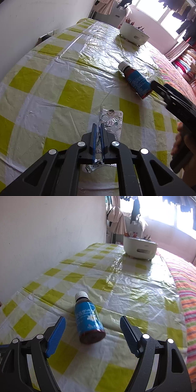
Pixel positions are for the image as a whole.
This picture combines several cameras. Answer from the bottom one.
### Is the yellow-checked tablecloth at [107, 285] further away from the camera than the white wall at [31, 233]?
No.

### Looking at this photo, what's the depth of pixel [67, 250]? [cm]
About 68.6 cm.

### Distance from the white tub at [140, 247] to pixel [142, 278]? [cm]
About 22.3 cm.

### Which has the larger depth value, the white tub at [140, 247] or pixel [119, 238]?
Pixel [119, 238].

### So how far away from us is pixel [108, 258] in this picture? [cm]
About 45.6 cm.

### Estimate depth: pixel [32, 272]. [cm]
About 46.2 cm.

